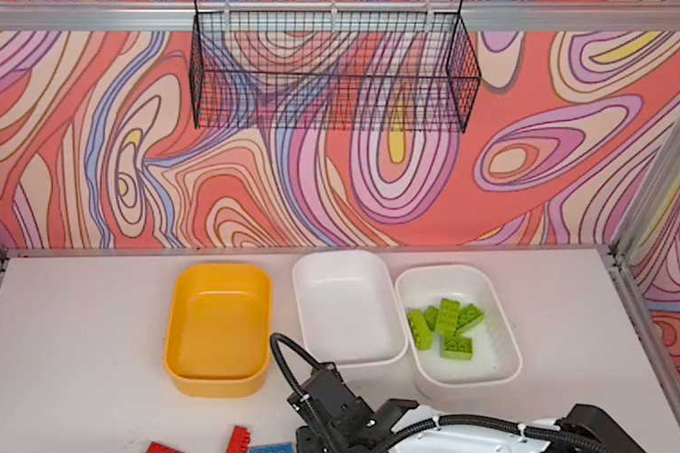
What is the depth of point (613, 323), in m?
1.175
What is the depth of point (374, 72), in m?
1.037
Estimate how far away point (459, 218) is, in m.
1.240
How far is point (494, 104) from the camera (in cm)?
106.0
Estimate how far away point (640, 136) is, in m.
1.119
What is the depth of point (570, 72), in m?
1.035
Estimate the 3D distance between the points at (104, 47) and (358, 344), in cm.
61.7
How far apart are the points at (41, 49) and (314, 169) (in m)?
0.476
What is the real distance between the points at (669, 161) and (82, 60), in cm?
98.0
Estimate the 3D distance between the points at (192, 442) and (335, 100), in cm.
58.7
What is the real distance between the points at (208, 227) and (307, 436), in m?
0.535
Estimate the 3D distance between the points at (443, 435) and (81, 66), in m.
0.781
